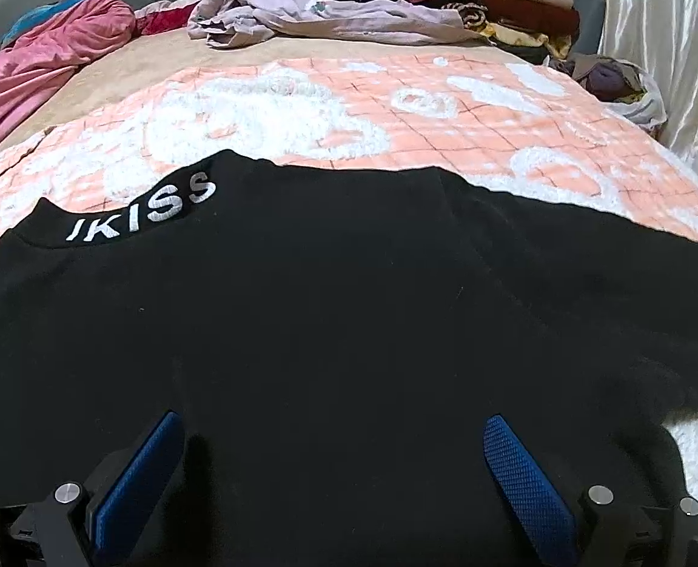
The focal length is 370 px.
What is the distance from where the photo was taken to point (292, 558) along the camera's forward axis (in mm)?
82

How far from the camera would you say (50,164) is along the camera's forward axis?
11.28 inches

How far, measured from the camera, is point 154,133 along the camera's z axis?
29.2 cm

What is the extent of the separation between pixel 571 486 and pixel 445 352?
6.9 centimetres

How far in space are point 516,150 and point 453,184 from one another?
0.404 feet

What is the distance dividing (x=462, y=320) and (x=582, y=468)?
0.237ft

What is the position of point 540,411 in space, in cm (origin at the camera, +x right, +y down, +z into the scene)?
(6.7, 4.3, 11.1)

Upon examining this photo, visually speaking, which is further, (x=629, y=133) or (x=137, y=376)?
(x=629, y=133)

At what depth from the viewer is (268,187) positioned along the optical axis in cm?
19.3

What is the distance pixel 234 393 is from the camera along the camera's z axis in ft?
0.384

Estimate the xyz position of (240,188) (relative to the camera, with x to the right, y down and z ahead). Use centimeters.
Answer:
(-5.9, -5.3, 19.3)

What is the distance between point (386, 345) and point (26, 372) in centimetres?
15.4

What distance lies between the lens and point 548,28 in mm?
1185

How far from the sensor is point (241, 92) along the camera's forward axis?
347 mm

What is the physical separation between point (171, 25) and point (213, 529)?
5.247 ft

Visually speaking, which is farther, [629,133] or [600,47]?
[600,47]

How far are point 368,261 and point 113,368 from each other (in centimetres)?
11.3

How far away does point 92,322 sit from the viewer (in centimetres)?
13.3

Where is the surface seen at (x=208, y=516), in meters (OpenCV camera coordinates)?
(-0.041, 0.069, 0.089)

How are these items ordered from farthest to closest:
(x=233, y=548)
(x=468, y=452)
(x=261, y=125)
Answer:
(x=261, y=125), (x=468, y=452), (x=233, y=548)

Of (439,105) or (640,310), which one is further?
(439,105)

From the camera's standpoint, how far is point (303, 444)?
0.106 meters

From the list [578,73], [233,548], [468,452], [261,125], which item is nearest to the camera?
[233,548]
